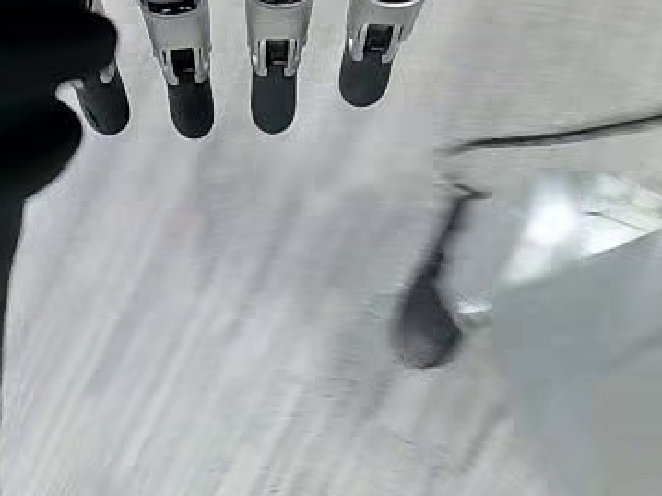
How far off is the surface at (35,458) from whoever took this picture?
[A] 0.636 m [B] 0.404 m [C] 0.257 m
A
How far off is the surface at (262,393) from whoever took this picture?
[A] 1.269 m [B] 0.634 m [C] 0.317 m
B
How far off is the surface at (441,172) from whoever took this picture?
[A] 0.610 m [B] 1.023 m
A
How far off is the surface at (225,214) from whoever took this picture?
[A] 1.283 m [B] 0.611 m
B
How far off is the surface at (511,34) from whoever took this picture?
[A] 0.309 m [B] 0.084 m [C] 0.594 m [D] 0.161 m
C
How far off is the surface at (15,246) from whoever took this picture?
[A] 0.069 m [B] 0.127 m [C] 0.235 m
A
